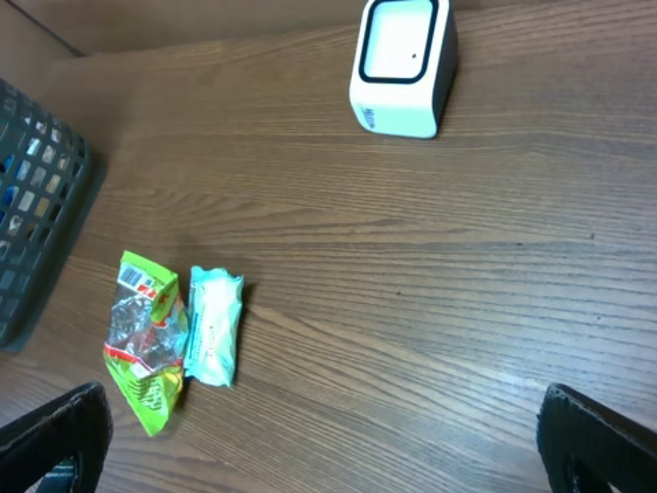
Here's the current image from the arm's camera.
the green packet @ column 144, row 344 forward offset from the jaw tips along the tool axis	313 millimetres
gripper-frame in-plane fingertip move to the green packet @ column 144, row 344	192 millimetres to the left / 223 millimetres down
